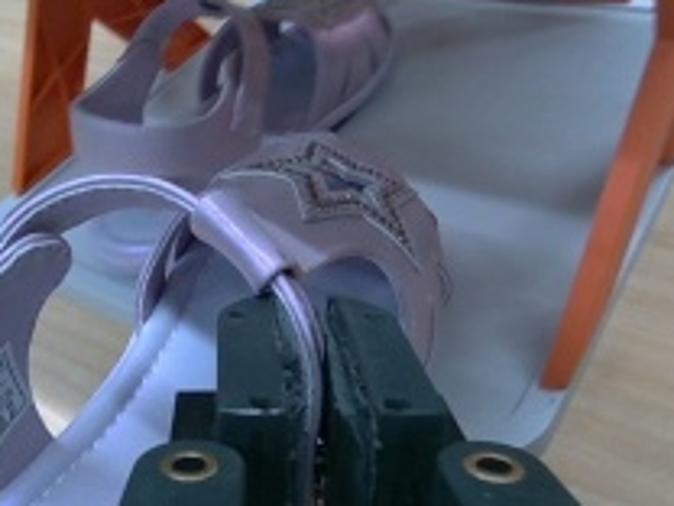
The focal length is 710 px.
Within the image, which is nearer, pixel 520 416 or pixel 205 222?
pixel 205 222

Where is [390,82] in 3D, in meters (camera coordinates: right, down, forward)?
(0.023, -0.077, 0.333)

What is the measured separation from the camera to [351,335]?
3.70 inches

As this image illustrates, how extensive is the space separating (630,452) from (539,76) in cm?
17.8

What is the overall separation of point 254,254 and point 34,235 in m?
0.062

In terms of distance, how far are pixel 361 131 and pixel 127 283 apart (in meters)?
0.120

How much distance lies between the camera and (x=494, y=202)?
263 mm

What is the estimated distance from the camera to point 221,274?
0.170 meters

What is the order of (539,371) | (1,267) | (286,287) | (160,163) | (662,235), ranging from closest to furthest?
1. (286,287)
2. (1,267)
3. (539,371)
4. (160,163)
5. (662,235)

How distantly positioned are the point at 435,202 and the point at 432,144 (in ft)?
0.121

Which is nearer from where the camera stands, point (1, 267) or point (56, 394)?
point (1, 267)

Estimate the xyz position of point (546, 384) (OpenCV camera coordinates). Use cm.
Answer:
(5.6, 3.6, 19.9)

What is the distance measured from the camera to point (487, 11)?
36.8 centimetres

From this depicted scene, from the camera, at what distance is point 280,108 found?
28.6 centimetres

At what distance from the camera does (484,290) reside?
0.761ft

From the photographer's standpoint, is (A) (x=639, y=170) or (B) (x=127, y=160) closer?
(A) (x=639, y=170)

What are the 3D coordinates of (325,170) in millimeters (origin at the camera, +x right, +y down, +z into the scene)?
(-3, -18, 157)

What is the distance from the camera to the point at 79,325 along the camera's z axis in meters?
0.253

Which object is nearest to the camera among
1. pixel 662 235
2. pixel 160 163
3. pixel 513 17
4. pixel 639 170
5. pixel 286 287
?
pixel 286 287

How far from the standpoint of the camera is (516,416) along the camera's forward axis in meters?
0.194

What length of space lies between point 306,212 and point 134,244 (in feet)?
0.414

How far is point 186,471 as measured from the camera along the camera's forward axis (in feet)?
0.221

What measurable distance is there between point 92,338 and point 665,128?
19.0 cm
